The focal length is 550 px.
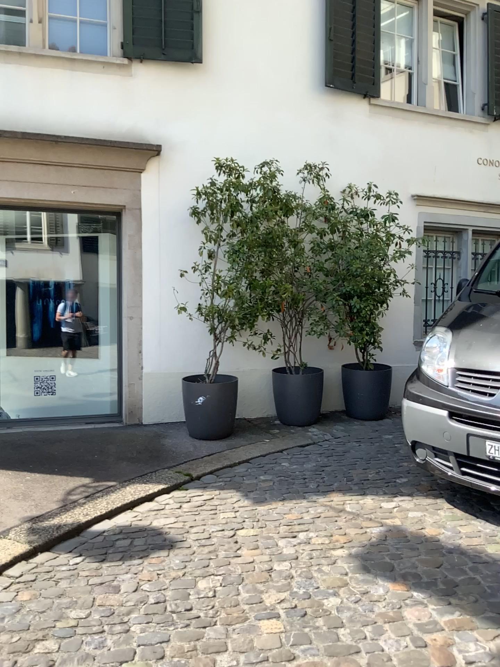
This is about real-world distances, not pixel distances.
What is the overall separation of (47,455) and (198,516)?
1745 mm

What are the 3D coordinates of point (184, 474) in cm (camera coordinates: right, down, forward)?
(-49, 106, 412)

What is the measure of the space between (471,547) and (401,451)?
1.73 meters

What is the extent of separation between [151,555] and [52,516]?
83 centimetres

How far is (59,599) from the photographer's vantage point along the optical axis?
2.50 meters

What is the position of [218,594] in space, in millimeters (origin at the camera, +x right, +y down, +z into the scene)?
(-146, 1188, 2510)

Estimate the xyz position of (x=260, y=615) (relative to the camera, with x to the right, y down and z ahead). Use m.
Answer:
(0.04, 1.19, 2.34)

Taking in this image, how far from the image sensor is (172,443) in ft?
16.0

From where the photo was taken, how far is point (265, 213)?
194 inches

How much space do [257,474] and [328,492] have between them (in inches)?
24.1

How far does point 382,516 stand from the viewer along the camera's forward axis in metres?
3.33

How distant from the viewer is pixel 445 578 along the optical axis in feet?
8.46

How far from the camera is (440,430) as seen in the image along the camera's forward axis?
3430 mm

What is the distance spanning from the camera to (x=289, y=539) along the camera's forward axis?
305 centimetres

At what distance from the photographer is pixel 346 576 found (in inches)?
104

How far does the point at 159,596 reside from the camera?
2.51 meters
